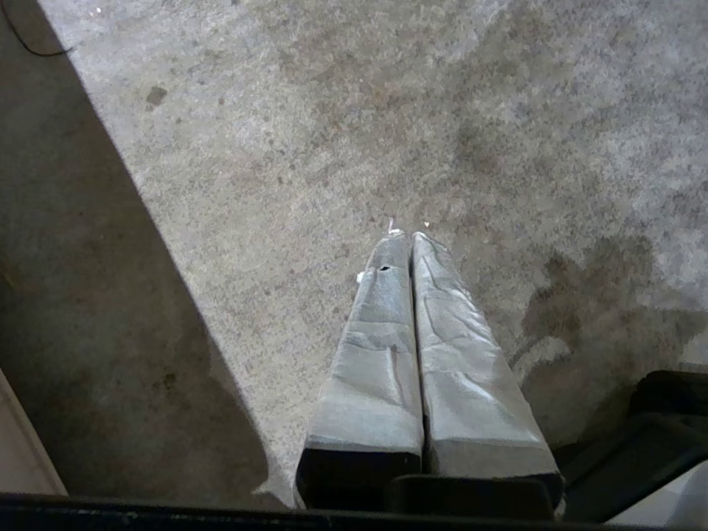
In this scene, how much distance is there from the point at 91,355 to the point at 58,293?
0.082m

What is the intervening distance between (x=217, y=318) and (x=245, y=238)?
0.099m

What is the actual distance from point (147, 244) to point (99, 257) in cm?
5.8

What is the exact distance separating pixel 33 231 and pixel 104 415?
0.760 feet

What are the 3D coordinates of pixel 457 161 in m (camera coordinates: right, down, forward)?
(0.117, -0.118, 0.538)

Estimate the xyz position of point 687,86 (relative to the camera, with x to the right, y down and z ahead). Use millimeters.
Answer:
(374, -200, 525)

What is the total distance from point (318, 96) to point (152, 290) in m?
0.294

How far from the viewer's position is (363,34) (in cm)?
53.4

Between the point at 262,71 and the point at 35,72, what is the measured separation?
260 mm

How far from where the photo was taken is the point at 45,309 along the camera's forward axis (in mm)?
561

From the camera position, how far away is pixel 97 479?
1.874 ft

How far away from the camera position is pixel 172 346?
56.0 cm

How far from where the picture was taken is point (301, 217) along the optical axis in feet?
1.797

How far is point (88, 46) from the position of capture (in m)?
0.545

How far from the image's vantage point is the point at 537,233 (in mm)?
540

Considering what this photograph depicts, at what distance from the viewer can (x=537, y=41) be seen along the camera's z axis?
52.8 cm

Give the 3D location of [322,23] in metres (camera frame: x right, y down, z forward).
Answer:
(-0.035, -0.271, 0.535)

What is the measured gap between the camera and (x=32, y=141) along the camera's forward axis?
1.812 ft
